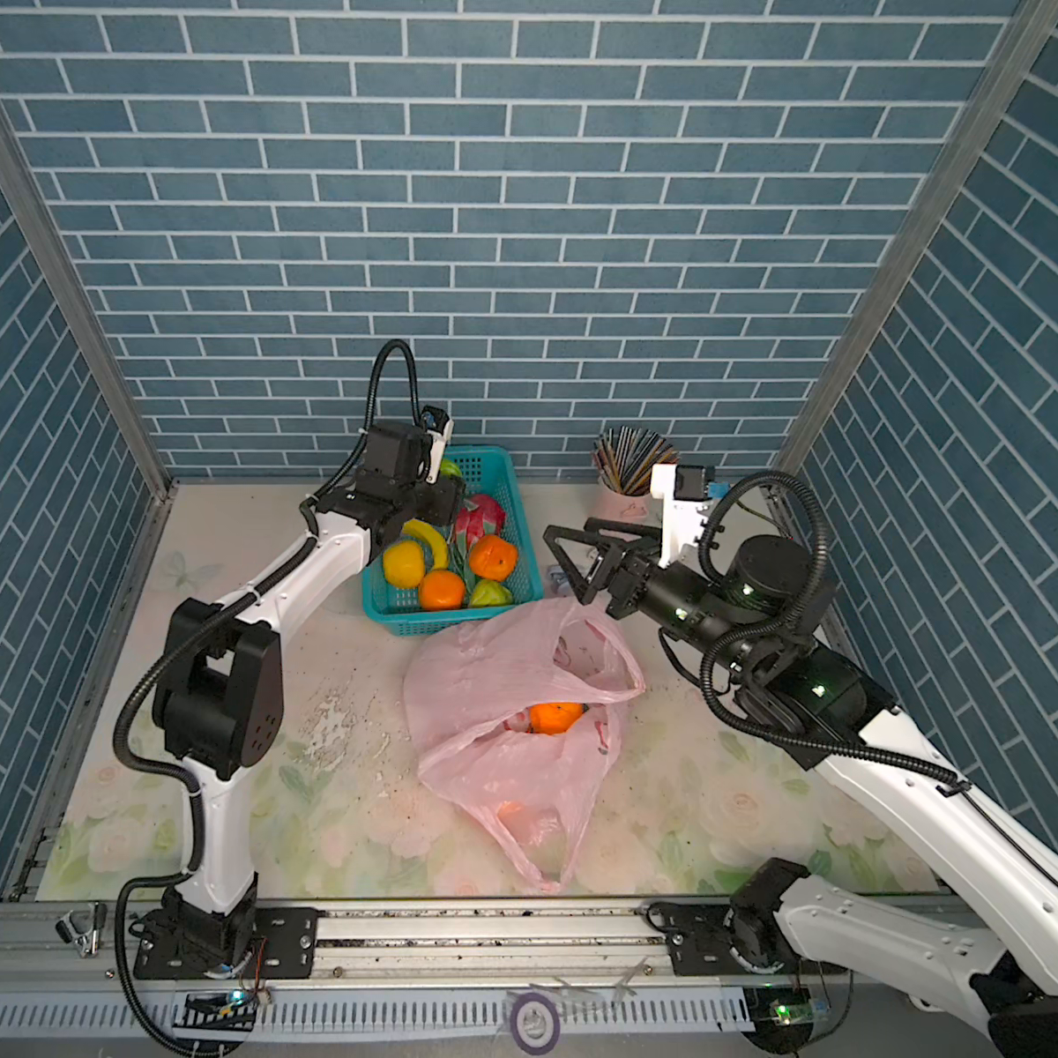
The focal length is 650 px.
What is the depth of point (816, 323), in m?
1.019
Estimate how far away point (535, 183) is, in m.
0.853
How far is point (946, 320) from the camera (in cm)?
86.3
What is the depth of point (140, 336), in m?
1.031
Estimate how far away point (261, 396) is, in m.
1.119
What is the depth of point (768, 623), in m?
0.489
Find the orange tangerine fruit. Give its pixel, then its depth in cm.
(441, 590), 103.6 cm
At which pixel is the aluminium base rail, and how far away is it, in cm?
(536, 960), 74.7 cm
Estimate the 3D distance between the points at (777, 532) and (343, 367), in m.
0.822
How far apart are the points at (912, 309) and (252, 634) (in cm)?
99.7
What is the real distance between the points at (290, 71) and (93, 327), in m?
0.483
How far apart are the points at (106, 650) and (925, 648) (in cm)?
122.8
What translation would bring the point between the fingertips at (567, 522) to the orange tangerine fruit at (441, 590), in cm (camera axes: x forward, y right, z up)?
39.6, -12.7, -9.8
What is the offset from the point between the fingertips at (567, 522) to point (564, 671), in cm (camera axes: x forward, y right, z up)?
9.7, 1.5, -16.6
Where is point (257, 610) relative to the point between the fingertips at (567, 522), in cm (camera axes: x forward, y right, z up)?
-9.2, -27.9, -7.7
